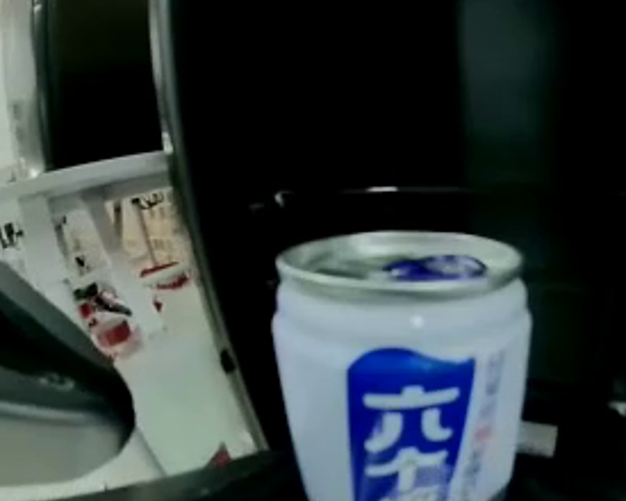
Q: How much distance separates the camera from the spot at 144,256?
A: Approximately 1156mm
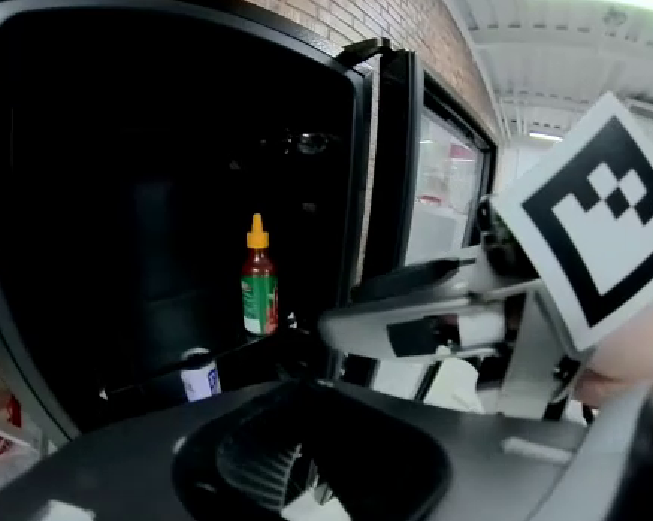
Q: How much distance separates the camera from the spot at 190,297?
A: Approximately 435mm
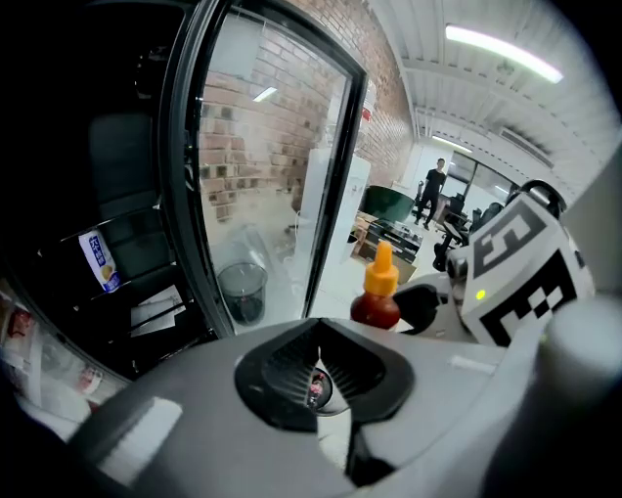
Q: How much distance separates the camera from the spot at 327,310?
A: Approximately 851mm
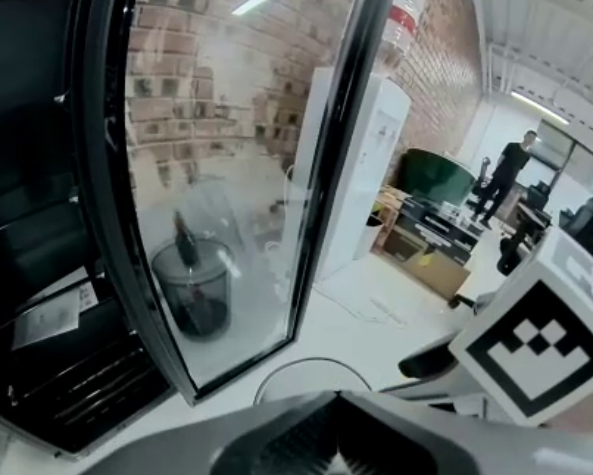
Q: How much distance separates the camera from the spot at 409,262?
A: Approximately 1188mm
